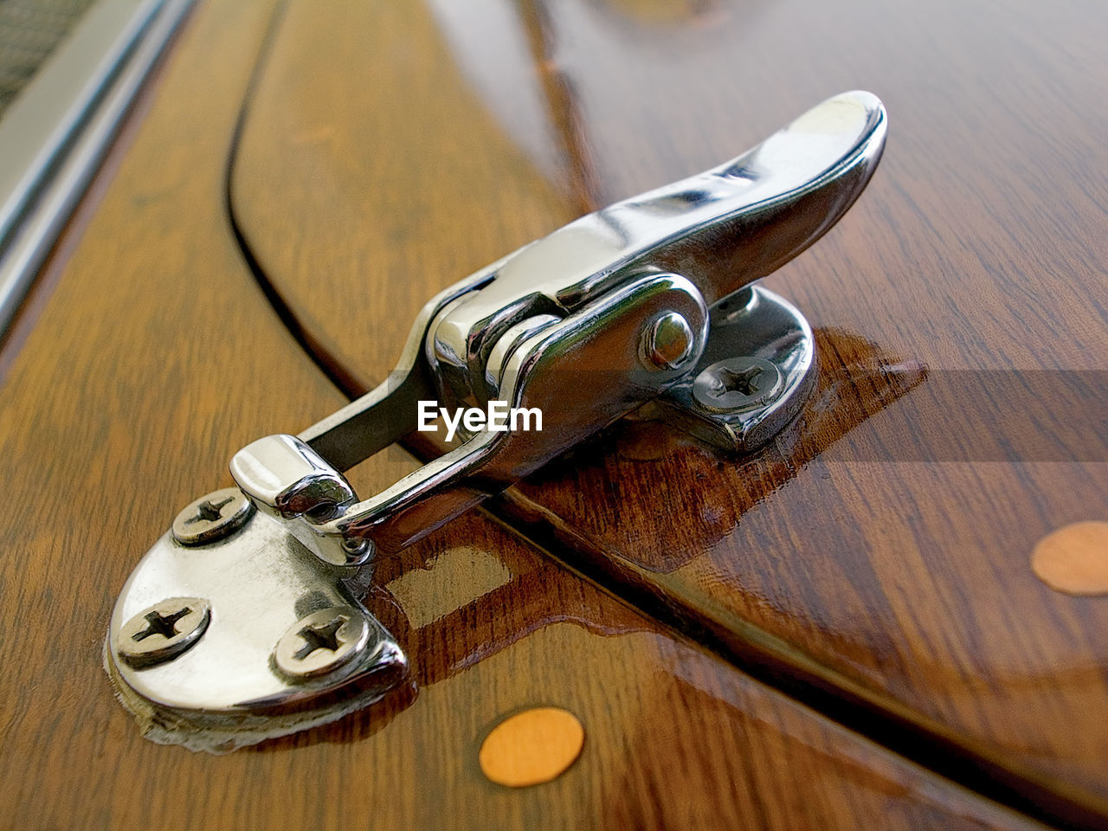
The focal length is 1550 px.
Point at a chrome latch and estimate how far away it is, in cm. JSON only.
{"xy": [512, 358], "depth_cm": 13.7}
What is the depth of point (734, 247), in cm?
14.6
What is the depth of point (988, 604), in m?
0.123
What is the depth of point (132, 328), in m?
0.186
